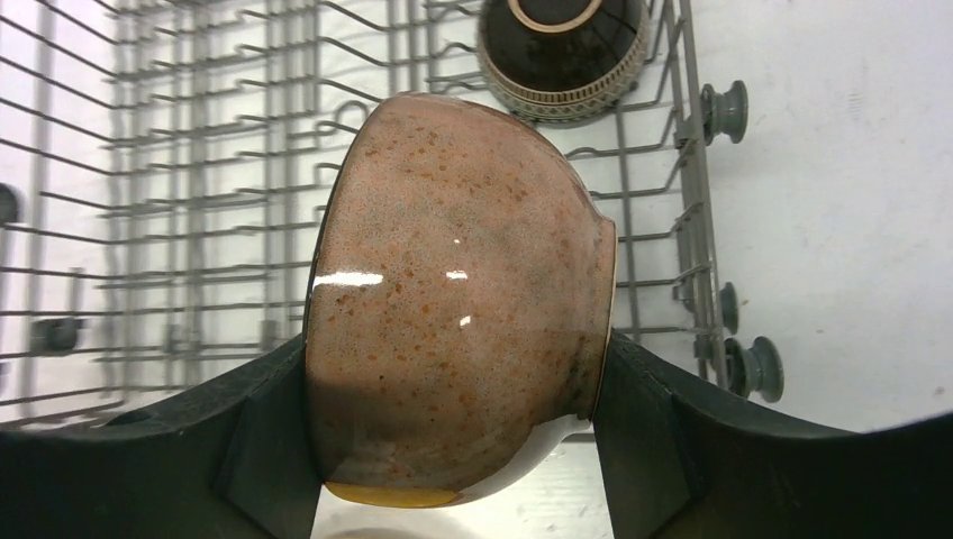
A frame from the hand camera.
[request] To get the dish rack @ (187, 107) over to the speckled terracotta bowl @ (457, 308), would it have to go right or left in the image?
[reply] right
[request] Is the speckled terracotta bowl @ (457, 308) too wide for the robot's fingers, which open to 4 cm?
[reply] yep
[request] From the camera's point of view, does the dish rack @ (187, 107) need to move closer or farther to get to the speckled terracotta bowl @ (457, 308)?
[reply] closer
[request] Say whether the speckled terracotta bowl @ (457, 308) appears up or down from the dish rack @ (187, 107) in the image.
[reply] down
